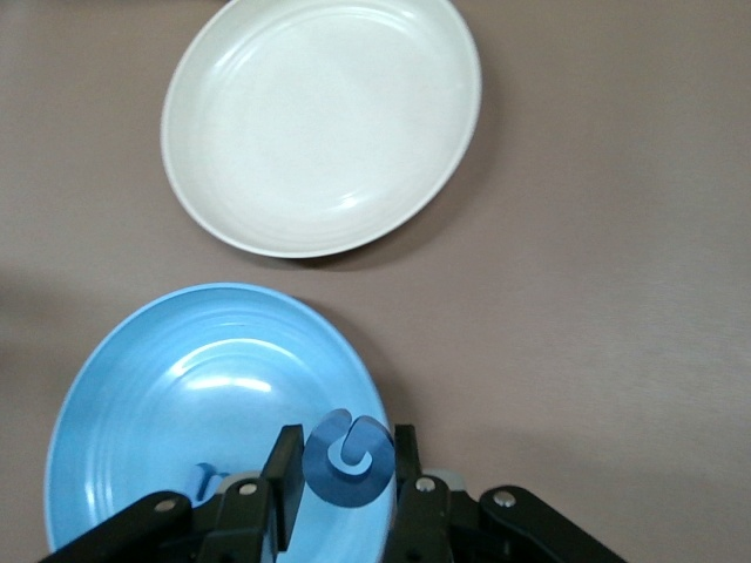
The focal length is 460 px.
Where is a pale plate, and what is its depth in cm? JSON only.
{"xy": [319, 117], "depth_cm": 28.2}
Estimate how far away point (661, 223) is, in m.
0.233
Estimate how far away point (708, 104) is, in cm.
23.9
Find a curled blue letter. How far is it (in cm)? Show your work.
Position in the image: (340, 487)
Endpoints: (335, 504), (362, 417)
Size in pixels = sqrt((362 - 335)^2 + (504 - 417)^2) = 91 px
Physical size ≈ 2.9 cm
Depth = focal length * physical size / size in pixels = 460 * 2.9 / 91 = 14.7 cm
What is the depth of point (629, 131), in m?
0.244
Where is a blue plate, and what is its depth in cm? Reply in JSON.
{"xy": [200, 378], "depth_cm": 25.8}
